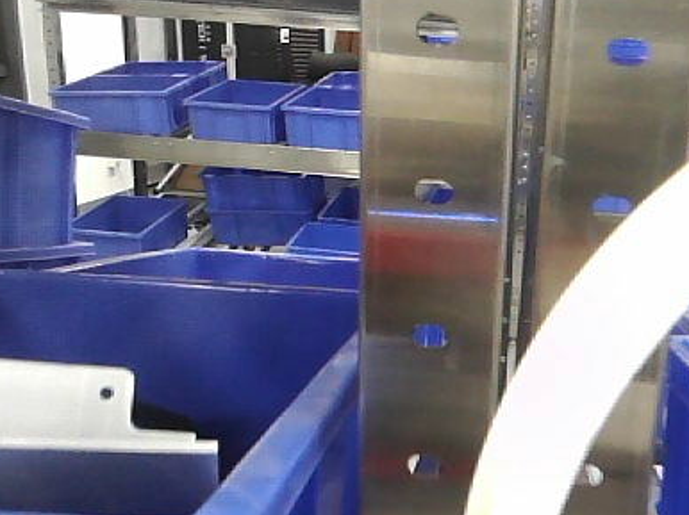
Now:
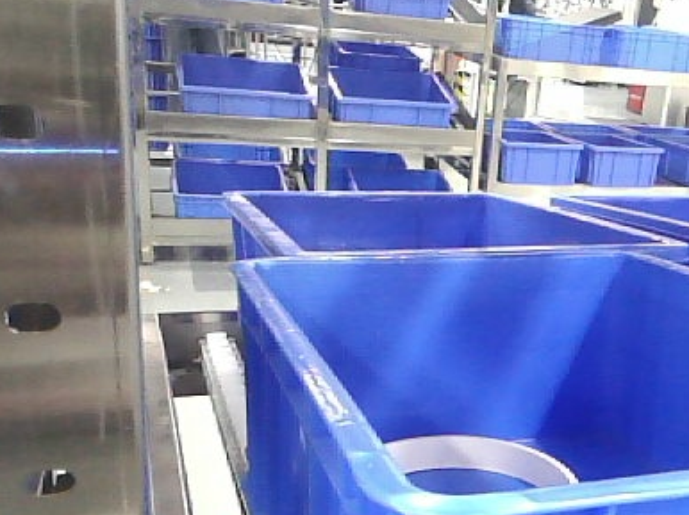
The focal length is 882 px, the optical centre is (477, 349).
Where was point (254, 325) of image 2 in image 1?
[683, 390]
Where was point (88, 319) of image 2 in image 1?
hidden
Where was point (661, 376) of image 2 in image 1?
out of view
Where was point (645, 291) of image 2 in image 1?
out of view
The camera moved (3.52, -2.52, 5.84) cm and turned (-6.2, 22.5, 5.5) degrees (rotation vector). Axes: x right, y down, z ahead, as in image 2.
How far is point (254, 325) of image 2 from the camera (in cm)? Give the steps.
Match in image 1: (683, 390)
Lens distortion: small
Corrected for the turn = (683, 390) rotated by (6.2, -22.5, -5.5) degrees = (330, 290)
Disparity in x = 330 - 254 = 76 px
Pixels from centre = 330 - 477 = -147 px
Depth = (focal length * move right - pixels from centre * move ahead) / disparity = (882 * 3.52 - (-147) * 5.84) / 76 = (3104.64 - (-858.48)) / 76 = 3963.12 / 76 = 52.1 cm
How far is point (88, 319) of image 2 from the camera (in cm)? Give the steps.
Match in image 1: hidden, so can't triangulate
Estimated depth: about 22.1 cm
